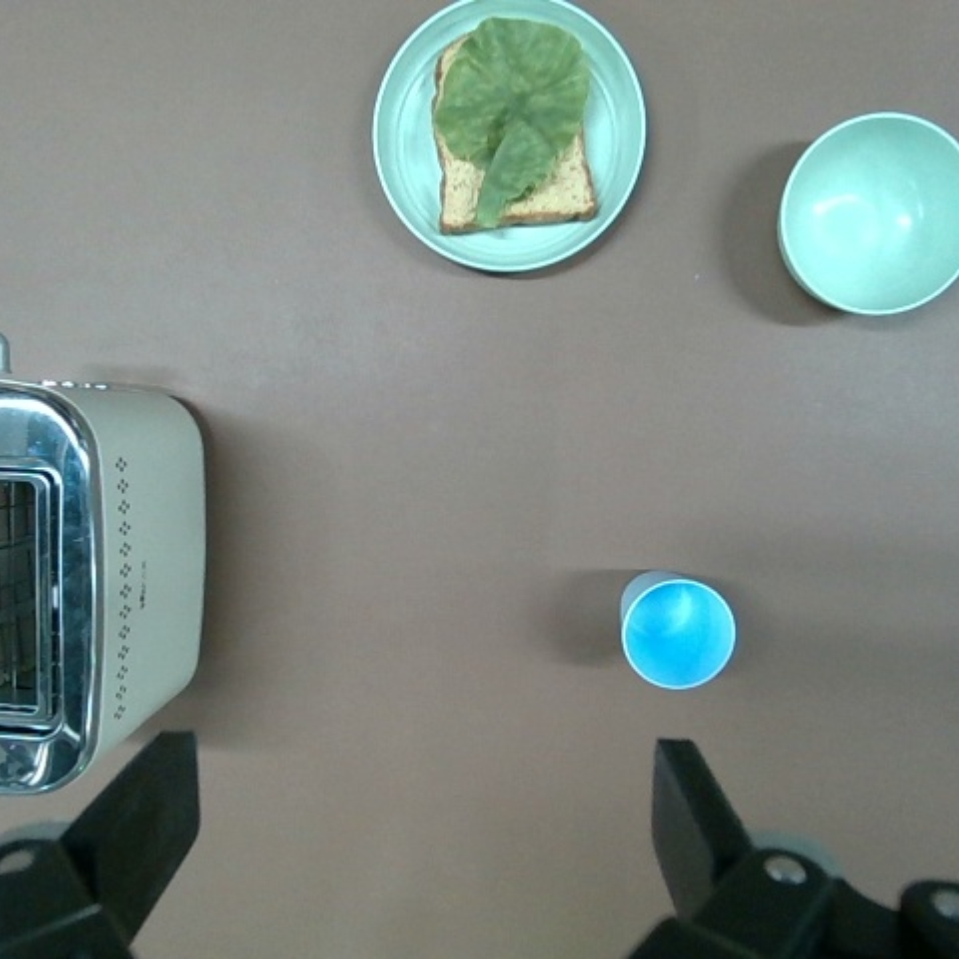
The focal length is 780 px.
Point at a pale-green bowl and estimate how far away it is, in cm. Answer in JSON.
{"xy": [880, 210], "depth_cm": 56.5}
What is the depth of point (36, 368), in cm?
62.2
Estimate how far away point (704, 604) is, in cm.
56.5
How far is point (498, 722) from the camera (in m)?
0.631
